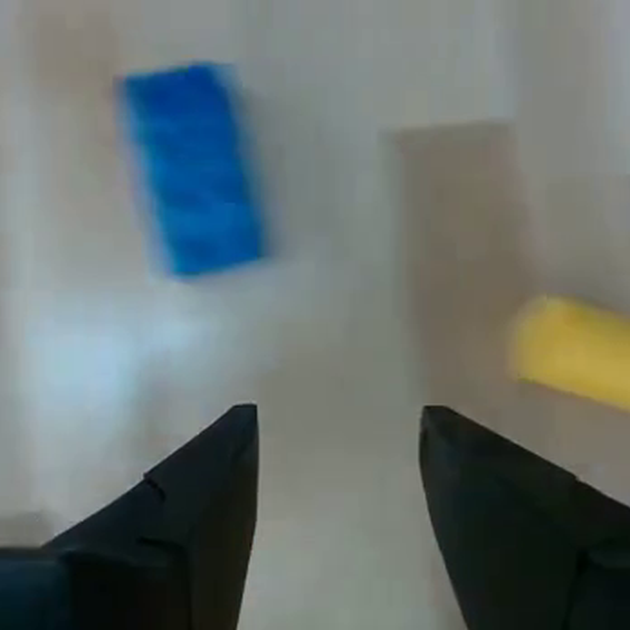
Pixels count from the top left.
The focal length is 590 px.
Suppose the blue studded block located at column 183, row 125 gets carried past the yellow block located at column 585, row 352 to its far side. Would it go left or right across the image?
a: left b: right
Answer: b
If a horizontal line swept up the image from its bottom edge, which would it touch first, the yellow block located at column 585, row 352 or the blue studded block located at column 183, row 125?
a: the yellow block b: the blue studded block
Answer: a
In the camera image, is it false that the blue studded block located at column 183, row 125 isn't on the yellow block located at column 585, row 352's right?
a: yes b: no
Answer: b
